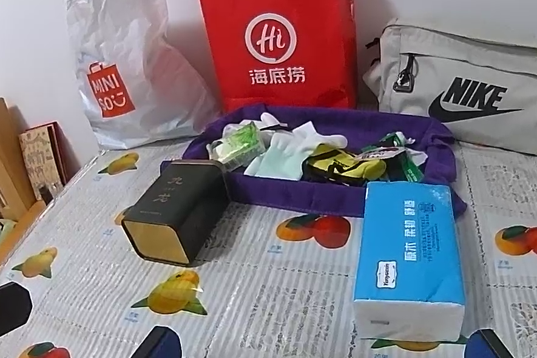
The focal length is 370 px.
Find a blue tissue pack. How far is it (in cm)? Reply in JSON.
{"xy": [408, 296], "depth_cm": 27.5}
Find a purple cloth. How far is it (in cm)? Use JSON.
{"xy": [364, 128], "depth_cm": 57.3}
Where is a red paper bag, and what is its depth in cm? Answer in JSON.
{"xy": [280, 25], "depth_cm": 51.2}
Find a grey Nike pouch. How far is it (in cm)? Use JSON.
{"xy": [505, 96], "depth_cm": 48.4}
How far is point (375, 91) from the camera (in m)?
0.609
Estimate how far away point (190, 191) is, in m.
0.393
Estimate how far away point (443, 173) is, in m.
0.430
